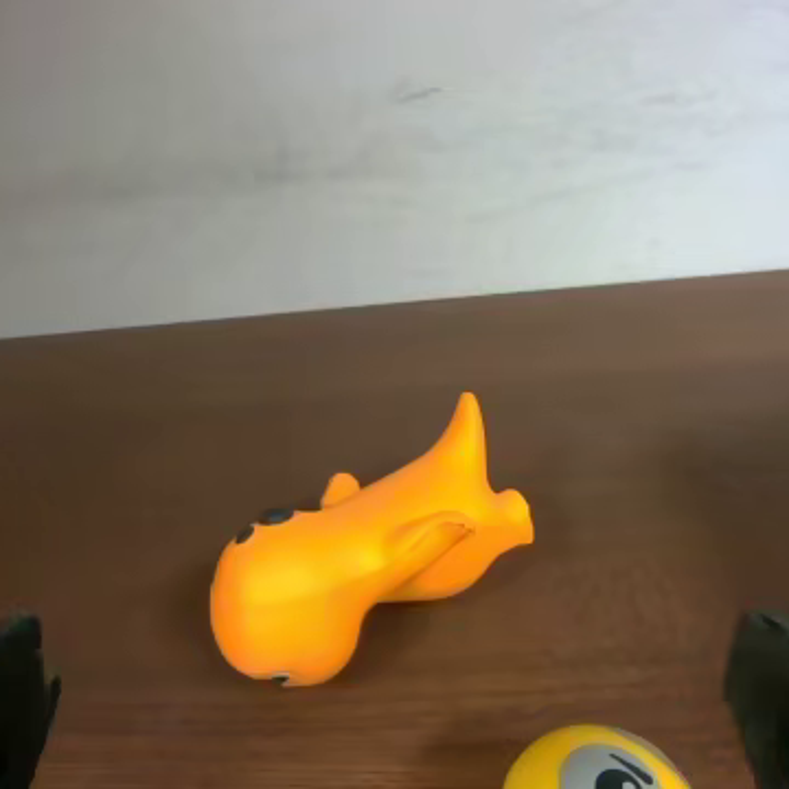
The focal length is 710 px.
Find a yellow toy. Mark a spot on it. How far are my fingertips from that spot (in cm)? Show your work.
Where the fingertips would meet: pixel (390, 648), depth: about 9.5 cm
Yellow toy: pixel (402, 540), depth: about 28.2 cm
Ahead = object depth - fingertip depth = 28.2 - 9.5 = 18.7 cm
Right of the fingertips: about 0.3 cm
Down from the fingertips: about 2.3 cm
Straight-line distance = sqrt(ahead^2 + right^2 + down^2) = sqrt(18.7^2 + 0.3^2 + 2.3^2) = 18.8 cm
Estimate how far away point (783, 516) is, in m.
0.34
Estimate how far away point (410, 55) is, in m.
0.52
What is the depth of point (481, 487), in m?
0.31
